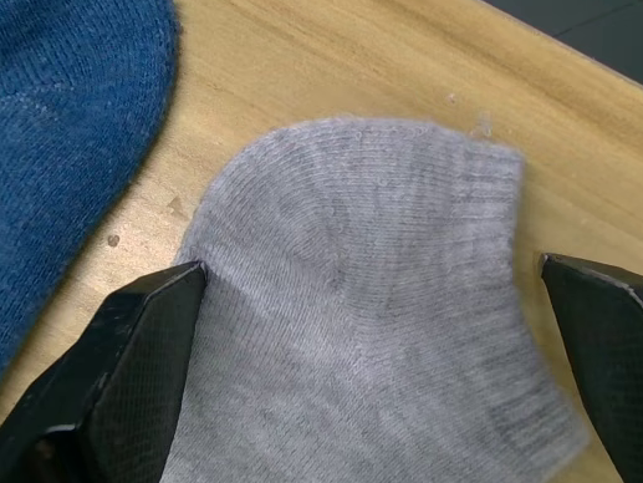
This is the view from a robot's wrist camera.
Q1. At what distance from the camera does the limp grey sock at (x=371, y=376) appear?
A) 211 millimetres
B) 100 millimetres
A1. B) 100 millimetres

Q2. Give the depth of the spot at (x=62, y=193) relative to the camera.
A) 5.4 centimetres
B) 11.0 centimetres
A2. B) 11.0 centimetres

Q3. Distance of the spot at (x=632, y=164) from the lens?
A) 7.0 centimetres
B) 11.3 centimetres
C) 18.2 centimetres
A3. B) 11.3 centimetres

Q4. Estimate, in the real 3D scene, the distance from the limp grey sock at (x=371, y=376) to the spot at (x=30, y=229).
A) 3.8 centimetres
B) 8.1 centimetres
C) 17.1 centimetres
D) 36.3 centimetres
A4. B) 8.1 centimetres

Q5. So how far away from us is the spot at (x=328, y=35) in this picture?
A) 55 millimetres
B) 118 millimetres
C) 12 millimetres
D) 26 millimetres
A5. B) 118 millimetres

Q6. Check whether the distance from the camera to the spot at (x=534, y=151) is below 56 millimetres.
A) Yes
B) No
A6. B) No

